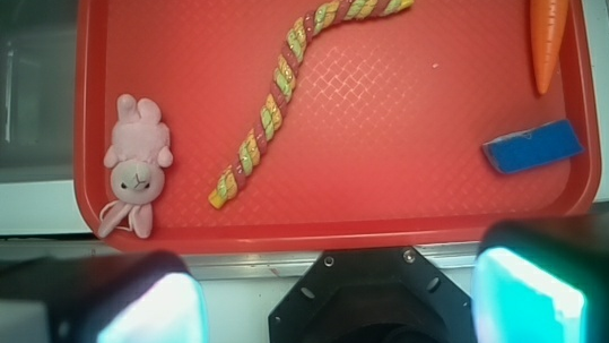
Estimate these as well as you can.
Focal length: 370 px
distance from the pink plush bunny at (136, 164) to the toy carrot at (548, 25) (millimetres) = 329
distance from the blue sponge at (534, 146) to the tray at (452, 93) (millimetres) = 74
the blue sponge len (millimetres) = 71
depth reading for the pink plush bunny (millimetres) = 268
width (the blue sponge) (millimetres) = 28
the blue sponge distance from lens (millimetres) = 277
